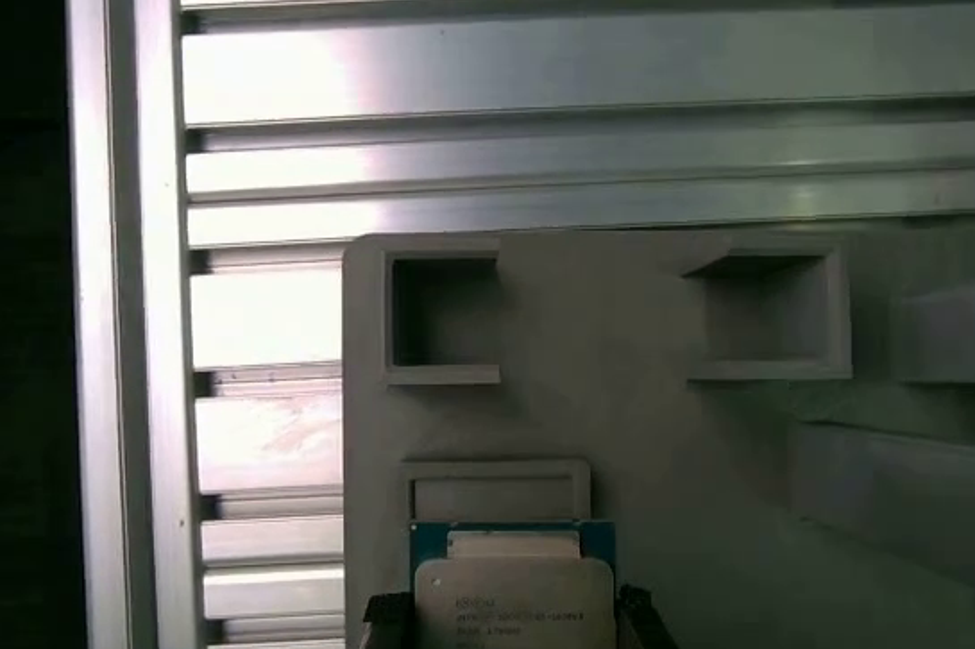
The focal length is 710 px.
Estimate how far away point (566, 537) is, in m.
0.158
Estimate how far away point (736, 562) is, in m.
0.224
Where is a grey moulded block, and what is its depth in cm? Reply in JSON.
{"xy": [777, 290], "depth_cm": 21.8}
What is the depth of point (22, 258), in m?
1.057
